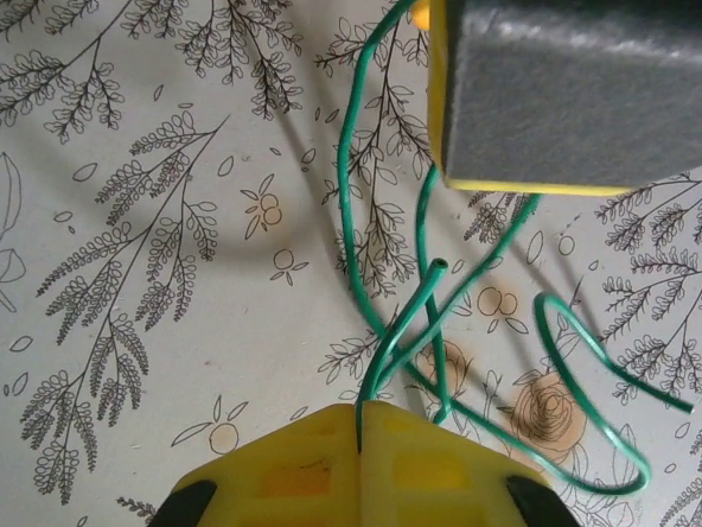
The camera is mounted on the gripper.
the spot at x=701, y=199 depth estimate: 157mm
larger camera distance the spot at x=549, y=303 or the spot at x=129, y=355: the spot at x=549, y=303
estimated depth of the spot at x=503, y=215: 144mm
the spot at x=174, y=262 depth value: 126mm
Euclidean the spot at x=90, y=186–the spot at x=406, y=265: 90mm
the spot at x=406, y=265 camera depth: 138mm
